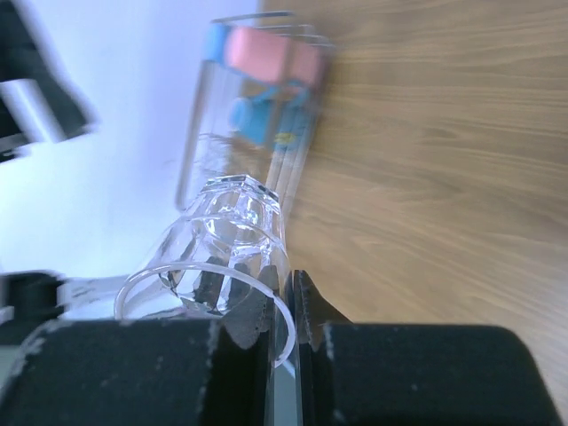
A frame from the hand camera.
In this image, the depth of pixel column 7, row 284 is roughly 49.6 centimeters.
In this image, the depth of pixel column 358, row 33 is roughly 52.3 centimeters.
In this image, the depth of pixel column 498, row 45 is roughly 36.1 centimeters.
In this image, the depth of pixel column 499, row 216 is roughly 35.3 centimeters.
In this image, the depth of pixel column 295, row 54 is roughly 51.7 centimeters.
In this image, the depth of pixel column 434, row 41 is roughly 42.0 centimeters.
